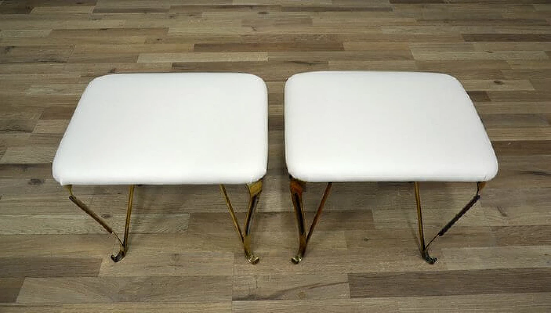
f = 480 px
[request] How far does the surface at [473, 242] sit from the white leather seat cushion located at [383, 129] (cm)?
[reply] 57 cm.
[request] Compare the depth of the white leather seat cushion located at [383, 129] and the surface at [473, 242]. Which is farther?
[reply] The surface at [473, 242].
[request] How far away does the surface at [515, 169] sit from the point where this was shot (cm)?
[reply] 164 cm.
[request] How far does the camera sit from the surface at [31, 183] (cm)?
[reply] 159 cm.
[request] camera to the surface at [376, 216] distance pls
Report lengths in cm.
[reply] 151 cm.
[request] If you stretched a string from the surface at [515, 169] straight to the surface at [31, 183], how long would it be (cm)?
[reply] 165 cm.
